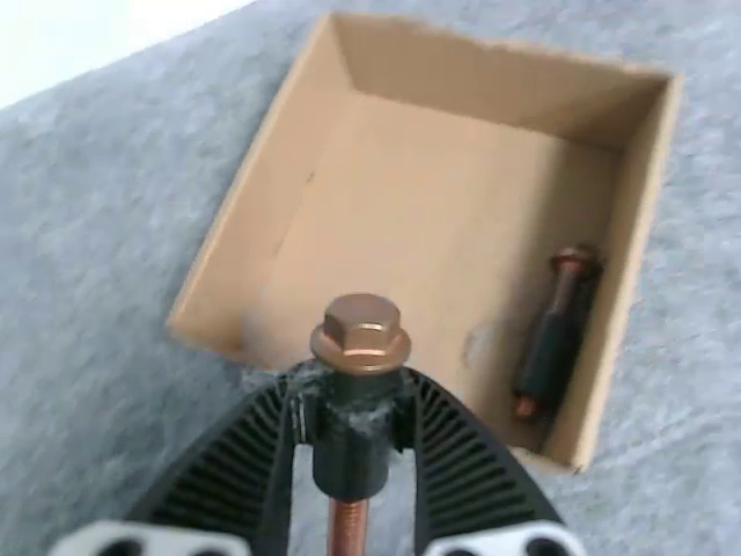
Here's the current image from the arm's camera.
A gripper closing on the sleeved bolt needs an opening of about 1.9 centimeters.
The distance of the sleeved bolt at (361, 334) from the box at (463, 71) is about 17.7 centimeters.
The estimated depth of the box from the camera is 23.8 centimeters.
